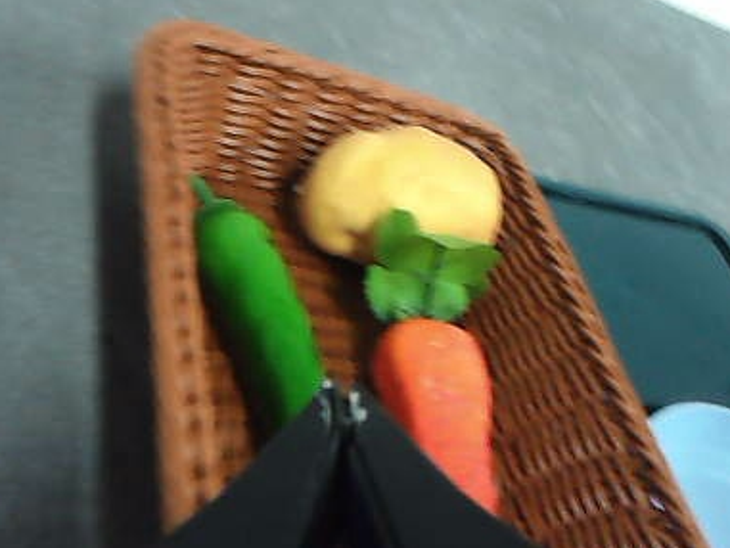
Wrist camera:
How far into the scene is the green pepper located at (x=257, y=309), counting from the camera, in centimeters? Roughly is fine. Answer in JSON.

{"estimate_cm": 30}

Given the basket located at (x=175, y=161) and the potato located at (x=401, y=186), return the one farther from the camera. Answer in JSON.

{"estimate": "potato"}

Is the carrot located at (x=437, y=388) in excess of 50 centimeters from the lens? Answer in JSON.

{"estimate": false}

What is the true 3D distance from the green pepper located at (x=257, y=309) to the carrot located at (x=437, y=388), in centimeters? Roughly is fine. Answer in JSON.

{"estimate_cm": 7}

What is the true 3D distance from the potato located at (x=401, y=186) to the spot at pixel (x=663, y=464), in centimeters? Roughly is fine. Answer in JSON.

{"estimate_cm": 14}

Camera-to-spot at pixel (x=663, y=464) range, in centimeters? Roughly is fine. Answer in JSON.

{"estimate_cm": 33}

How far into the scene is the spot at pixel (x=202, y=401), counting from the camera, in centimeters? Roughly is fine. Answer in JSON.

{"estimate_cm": 24}

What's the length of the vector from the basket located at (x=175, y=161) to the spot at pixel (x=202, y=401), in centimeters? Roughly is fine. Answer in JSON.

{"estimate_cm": 9}

